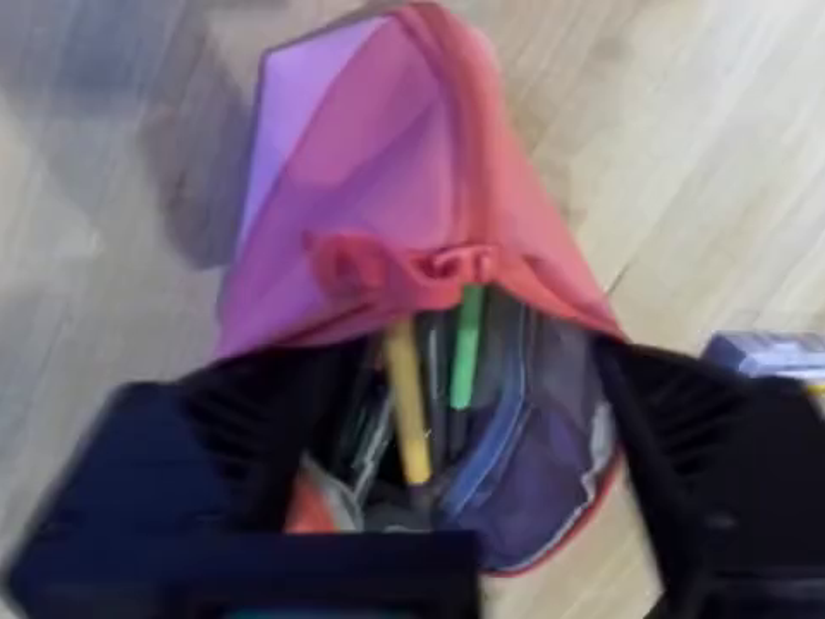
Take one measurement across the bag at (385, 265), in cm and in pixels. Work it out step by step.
Real size: about 20.4 cm
Endpoints: (293, 44), (513, 569)
Apparent size = sqrt((513 - 293)^2 + (569 - 44)^2) = 569 px
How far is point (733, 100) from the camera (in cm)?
29.1
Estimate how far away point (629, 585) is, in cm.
55.1
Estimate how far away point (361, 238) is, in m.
0.17
